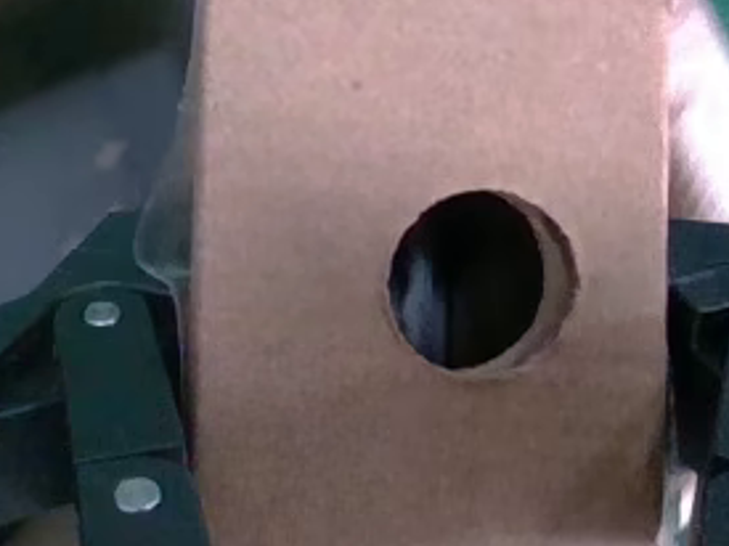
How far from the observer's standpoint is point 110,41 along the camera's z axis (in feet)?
1.92

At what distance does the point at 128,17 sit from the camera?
1.921 ft

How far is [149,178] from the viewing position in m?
0.59

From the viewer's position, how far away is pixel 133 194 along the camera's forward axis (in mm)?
591
